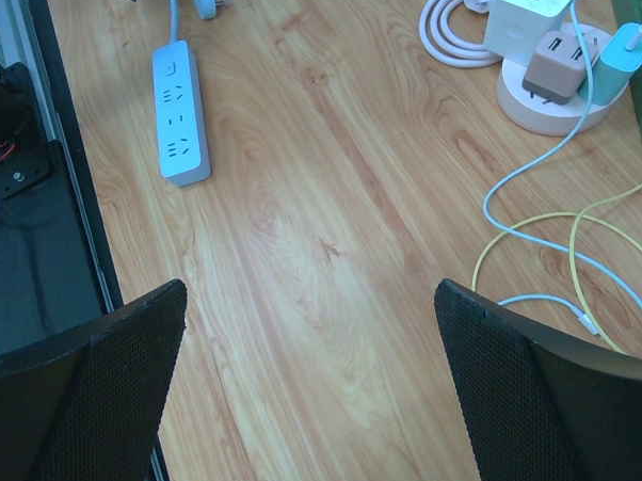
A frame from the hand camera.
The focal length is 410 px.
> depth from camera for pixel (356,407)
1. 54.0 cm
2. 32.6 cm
2. 32.6 cm
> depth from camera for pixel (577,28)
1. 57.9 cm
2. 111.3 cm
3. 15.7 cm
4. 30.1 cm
4. 30.1 cm
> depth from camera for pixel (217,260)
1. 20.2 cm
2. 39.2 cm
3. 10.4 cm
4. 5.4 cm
2. 39.2 cm
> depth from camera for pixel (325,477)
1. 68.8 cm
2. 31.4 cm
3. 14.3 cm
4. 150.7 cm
2. 31.4 cm
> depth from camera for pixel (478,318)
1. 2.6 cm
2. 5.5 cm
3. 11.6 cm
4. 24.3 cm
3. 11.6 cm
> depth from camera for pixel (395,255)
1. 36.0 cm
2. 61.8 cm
1. 36.0 cm
